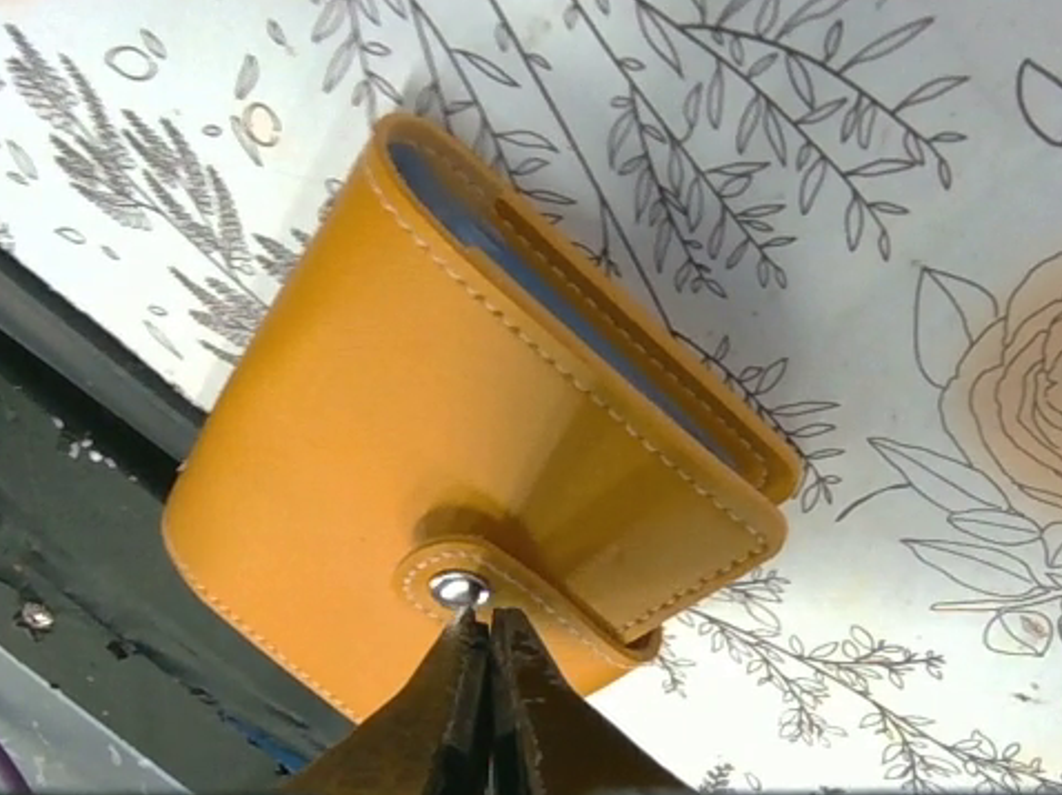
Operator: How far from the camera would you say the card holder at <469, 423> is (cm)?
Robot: 13.5cm or so.
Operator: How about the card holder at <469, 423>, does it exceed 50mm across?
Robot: Yes.
